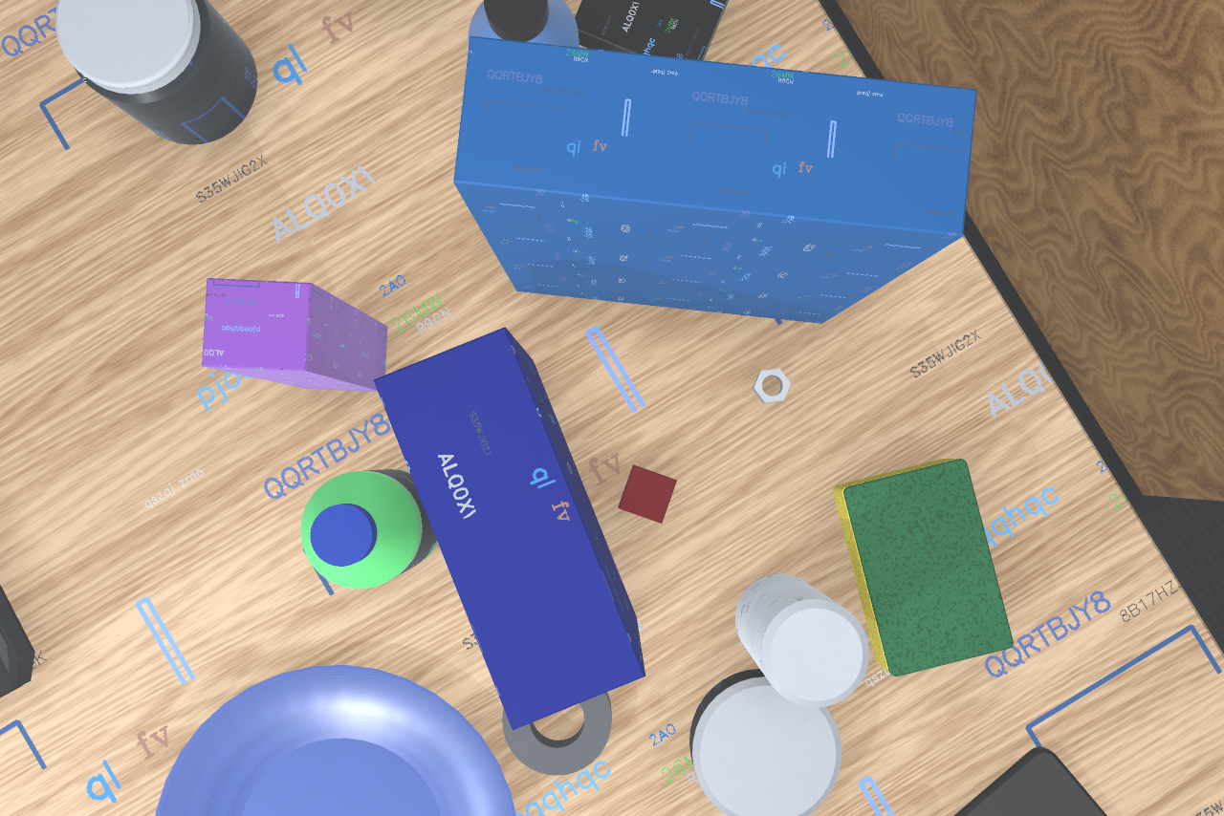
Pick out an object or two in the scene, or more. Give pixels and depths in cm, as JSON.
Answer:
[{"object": "sponge", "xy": [923, 567], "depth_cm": 69.0}, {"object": "box", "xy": [292, 335], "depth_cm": 54.6}]

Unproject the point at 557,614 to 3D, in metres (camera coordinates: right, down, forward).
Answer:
(-0.024, 0.090, 0.533)

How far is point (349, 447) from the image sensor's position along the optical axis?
2.401 ft

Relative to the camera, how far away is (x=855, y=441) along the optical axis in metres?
0.73

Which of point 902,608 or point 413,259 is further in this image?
point 413,259

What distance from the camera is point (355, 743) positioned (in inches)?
28.40

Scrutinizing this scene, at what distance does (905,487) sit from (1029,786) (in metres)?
0.20

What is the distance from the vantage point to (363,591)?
0.73 metres

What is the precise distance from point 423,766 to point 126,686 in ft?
0.60

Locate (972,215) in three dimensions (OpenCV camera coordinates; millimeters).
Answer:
(451, -241, 1530)

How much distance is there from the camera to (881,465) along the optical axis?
73.2 cm

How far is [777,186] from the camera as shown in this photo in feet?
1.44

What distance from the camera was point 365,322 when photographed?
66.9cm

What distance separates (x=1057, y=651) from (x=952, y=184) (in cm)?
39.2

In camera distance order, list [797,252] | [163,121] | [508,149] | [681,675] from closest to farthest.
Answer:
1. [508,149]
2. [797,252]
3. [163,121]
4. [681,675]

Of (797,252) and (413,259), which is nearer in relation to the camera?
(797,252)

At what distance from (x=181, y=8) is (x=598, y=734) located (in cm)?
45.6

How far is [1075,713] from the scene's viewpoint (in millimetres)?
726
